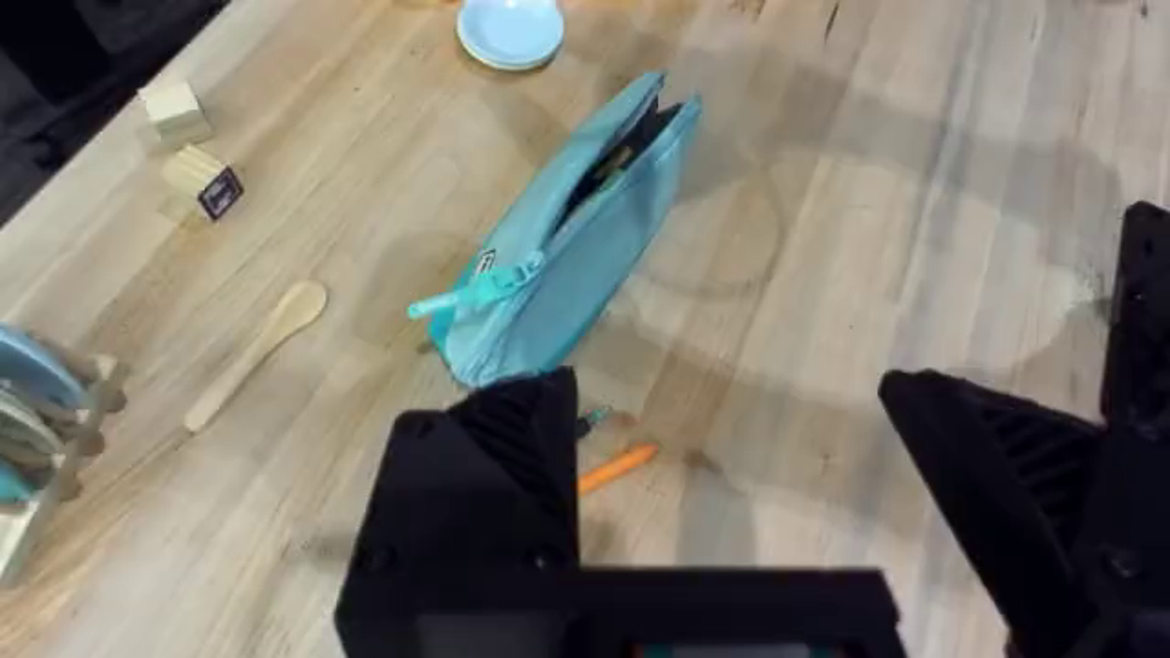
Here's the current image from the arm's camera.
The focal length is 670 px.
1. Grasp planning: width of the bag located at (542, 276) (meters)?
~0.082 meters.
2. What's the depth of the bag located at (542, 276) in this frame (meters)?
~0.347 meters.
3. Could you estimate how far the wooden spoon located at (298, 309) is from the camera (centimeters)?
~41.3 centimeters.
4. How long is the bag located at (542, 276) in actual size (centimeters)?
~21.7 centimeters.
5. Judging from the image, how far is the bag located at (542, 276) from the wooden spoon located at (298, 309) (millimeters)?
~168 millimeters.
